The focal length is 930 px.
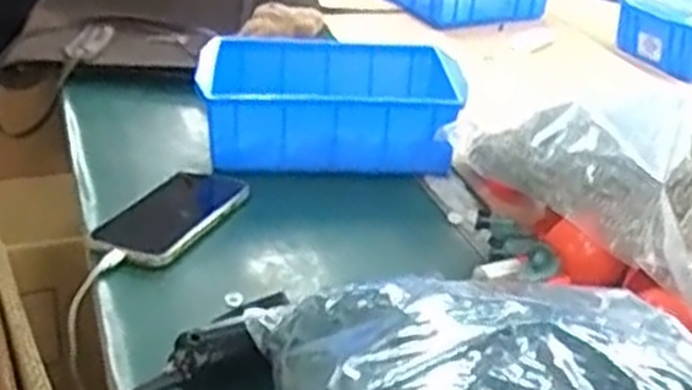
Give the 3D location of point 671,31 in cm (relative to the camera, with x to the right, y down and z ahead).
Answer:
(42.9, -21.6, 122.3)

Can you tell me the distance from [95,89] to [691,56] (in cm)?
74.5

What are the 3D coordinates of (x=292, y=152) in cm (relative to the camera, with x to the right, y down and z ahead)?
(-4.9, -3.9, 85.5)

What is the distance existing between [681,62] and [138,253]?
80.7 centimetres

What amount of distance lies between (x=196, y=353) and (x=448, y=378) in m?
0.195

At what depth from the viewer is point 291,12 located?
1081 mm

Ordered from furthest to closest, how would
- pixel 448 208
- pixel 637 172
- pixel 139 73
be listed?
pixel 139 73 → pixel 448 208 → pixel 637 172

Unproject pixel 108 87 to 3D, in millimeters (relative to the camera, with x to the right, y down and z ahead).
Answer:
(-269, -122, 1064)

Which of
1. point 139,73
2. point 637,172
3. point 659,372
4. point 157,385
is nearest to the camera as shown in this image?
point 659,372

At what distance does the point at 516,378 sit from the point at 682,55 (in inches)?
35.17

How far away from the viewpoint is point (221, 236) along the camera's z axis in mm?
773

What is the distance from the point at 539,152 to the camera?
28.47 inches

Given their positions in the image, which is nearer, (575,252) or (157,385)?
(157,385)

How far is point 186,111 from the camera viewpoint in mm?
1070

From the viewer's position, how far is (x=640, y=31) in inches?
49.56

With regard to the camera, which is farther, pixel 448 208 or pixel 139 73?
pixel 139 73

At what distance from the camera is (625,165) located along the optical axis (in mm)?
683

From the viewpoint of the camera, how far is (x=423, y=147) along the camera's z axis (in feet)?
2.854

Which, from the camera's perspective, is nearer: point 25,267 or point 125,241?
point 125,241

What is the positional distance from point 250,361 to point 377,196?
32.5cm

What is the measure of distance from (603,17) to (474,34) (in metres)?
0.429

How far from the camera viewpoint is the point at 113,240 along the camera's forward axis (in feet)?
2.419

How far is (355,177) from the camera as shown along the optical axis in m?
0.883
